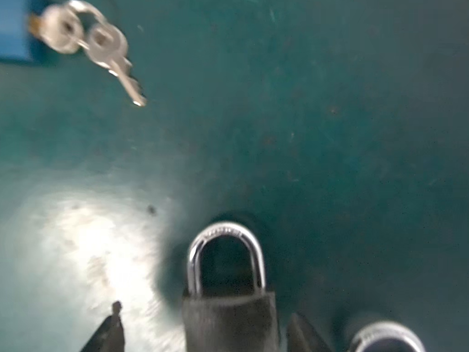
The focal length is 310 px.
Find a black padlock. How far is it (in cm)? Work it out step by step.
Position in the image: (233, 335)
Endpoints: (182, 308), (274, 299)
Span in pixels = √((274 − 182)² + (308 − 299)²) = 92 px
Real span ≈ 3.1 cm
Distance = focal length × real span ÷ span in pixels = 310 × 3.1 ÷ 92 = 10.4 cm
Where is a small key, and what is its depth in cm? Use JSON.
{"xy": [108, 43], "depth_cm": 11.2}
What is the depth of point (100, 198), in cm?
11.7
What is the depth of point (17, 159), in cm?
12.0
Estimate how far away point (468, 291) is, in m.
0.105
